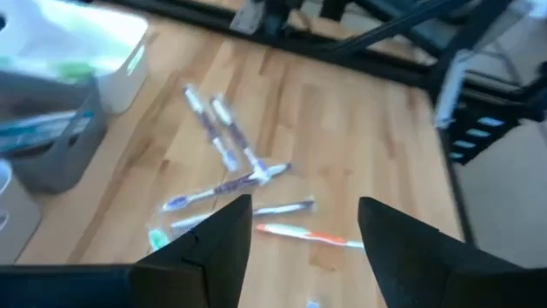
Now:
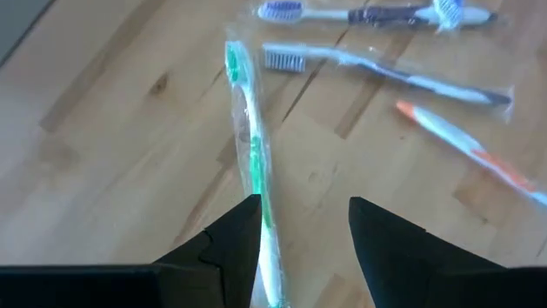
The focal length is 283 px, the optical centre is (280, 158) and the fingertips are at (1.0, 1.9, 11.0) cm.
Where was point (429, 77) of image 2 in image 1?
[268, 206]
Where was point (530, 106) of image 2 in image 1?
[327, 200]
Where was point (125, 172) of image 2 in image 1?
out of view
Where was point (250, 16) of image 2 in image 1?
[159, 213]
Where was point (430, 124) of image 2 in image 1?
[278, 230]
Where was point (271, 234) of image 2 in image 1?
out of view
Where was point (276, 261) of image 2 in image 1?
out of view
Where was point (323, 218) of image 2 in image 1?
out of view
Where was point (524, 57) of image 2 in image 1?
[313, 177]
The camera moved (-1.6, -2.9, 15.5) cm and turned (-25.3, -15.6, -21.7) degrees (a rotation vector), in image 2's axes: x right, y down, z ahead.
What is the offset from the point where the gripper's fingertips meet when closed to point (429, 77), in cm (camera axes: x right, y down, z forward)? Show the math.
Same point in image 1: (268, 206)
Lens distortion: small
Corrected for the turn = (268, 206) rotated by (25.3, 15.6, 21.7) degrees = (353, 88)
Shift in x = 353 - 429 = -76 px
Pixels from centre = 353 - 280 = 73 px
Depth = (focal length · move right - pixels from centre · move ahead) / shift = (283 · (-1.6) - 73 · 15.5) / (-76) = (-452.8 - 1131.5) / (-76) = -1584.3 / (-76) = 20.8 cm
Right of the camera = (x - centre x) · depth / focal length = (429 - 280) · 20.8 / 283 = 11.0 cm
Down from the camera = (y - centre y) · depth / focal length = (77 - 158) · 20.8 / 283 = -6.0 cm
Offset = (right, down, depth) - fingertips = (11.0, -6.0, 20.8) - (1.0, 1.9, 11.0) = (10.0, -7.9, 9.8) cm
Between the fingers? no
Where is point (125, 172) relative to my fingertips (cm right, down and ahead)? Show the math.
Same point in image 1: out of view, so can't triangulate
Estimated depth ≈ 18.5 cm
Right of the camera = (x - centre x) · depth / focal length = (125 - 280) · 18.5 / 283 = -10.1 cm
Down from the camera = (y - centre y) · depth / focal length = (172 - 158) · 18.5 / 283 = 0.9 cm
Offset = (right, down, depth) - fingertips = (-10.1, 0.9, 18.5) - (1.0, 1.9, 11.0) = (-11.1, -1.0, 7.5) cm
Between the fingers? no
